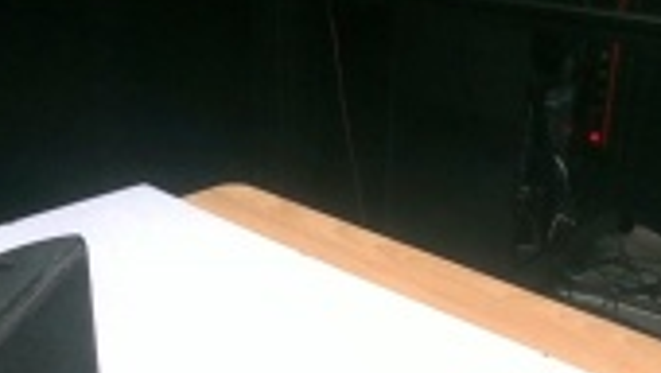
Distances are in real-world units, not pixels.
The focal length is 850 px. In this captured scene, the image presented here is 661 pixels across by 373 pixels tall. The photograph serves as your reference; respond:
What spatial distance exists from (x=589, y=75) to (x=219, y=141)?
1052 mm

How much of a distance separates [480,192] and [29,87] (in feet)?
2.930

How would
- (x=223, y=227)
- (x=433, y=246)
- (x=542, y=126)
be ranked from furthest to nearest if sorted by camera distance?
(x=542, y=126) → (x=433, y=246) → (x=223, y=227)

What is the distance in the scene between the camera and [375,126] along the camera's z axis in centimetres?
163.0

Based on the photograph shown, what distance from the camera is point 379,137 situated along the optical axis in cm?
162.7

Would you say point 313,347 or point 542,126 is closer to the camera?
point 313,347

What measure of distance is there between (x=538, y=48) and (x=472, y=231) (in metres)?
0.577

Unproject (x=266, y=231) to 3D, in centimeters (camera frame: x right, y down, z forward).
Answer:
(-5.2, 3.7, 69.0)

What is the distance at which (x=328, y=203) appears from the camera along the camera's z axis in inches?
67.82

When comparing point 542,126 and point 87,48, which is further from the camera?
point 542,126

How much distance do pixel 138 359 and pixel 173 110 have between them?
1109mm

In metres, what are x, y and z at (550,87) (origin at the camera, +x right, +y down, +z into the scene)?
(0.536, -0.240, 2.073)

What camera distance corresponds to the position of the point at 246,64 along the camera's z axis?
5.375 ft

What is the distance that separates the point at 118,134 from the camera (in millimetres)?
1476

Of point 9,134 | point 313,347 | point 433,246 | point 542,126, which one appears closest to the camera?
point 313,347

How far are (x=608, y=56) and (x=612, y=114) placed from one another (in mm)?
151

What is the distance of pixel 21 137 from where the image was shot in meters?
1.351

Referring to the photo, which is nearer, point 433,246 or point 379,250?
point 379,250

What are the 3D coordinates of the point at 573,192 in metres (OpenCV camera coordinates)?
(0.622, 0.017, 2.159)

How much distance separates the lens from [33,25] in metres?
1.328

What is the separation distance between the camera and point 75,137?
1.421 metres

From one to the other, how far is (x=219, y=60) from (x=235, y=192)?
85.8cm

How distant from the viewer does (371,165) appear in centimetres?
164.8
